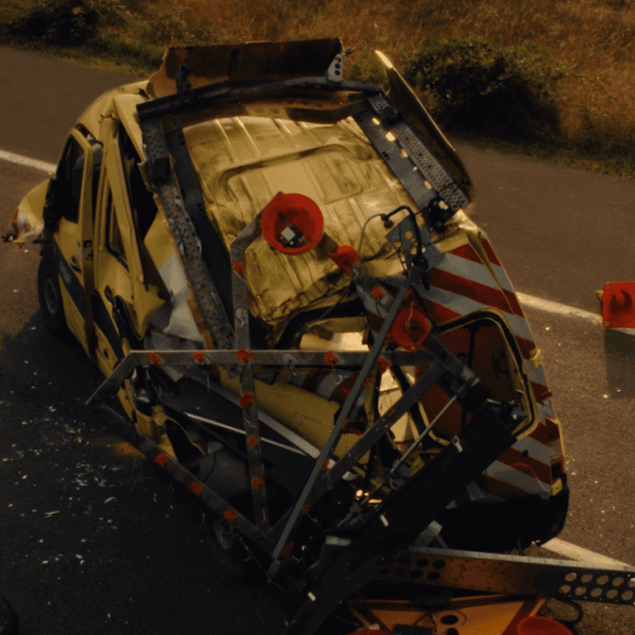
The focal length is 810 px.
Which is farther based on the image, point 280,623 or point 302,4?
point 302,4

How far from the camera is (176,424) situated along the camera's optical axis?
4.42 metres

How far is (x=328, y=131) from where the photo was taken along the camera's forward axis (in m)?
4.70

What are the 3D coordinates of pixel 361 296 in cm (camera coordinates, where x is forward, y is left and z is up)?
(378, -21, 10)

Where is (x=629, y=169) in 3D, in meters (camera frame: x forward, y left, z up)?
(9.93, -3.81, 1.81)

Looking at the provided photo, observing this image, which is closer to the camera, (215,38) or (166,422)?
(166,422)

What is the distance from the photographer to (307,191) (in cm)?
437

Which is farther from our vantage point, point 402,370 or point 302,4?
point 302,4

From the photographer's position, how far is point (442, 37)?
14.1 metres

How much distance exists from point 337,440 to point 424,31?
1240 centimetres

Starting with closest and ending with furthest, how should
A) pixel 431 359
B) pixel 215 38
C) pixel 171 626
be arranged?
pixel 431 359 < pixel 171 626 < pixel 215 38

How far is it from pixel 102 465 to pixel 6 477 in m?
0.59

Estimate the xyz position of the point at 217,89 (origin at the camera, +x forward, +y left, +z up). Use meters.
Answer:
(4.61, 0.57, 1.29)

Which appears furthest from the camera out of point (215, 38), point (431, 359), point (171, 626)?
point (215, 38)

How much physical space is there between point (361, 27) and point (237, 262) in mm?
11704

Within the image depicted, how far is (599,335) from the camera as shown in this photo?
22.3ft

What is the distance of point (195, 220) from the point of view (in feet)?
13.7

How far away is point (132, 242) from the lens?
4353mm

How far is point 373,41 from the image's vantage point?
13.8 meters

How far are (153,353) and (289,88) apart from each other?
1.93 m

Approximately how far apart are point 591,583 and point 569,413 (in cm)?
232

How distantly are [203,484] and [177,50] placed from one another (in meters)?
2.36

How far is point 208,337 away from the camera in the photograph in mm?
3989
